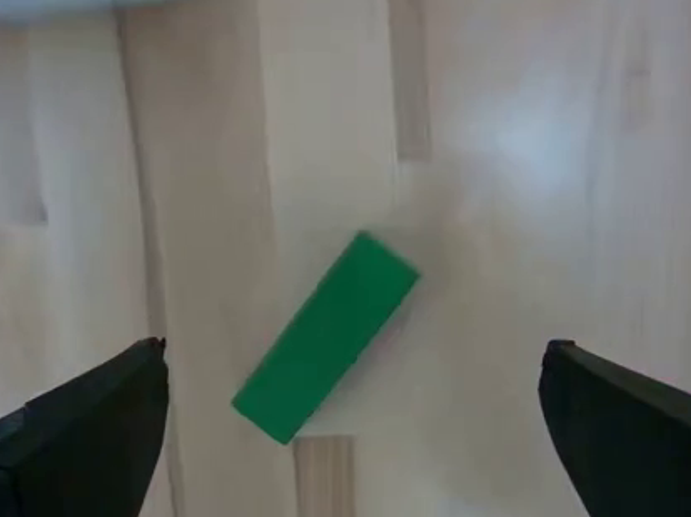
> What's the overall length of the green block? Answer in millimeters. Format: JSON
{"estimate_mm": 74}
> For a two-finger grasp, how wide is the green block? Answer in millimeters. Format: JSON
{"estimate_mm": 25}
> Distance of the green block from the lens? Answer in millimeters. Format: JSON
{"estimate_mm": 174}
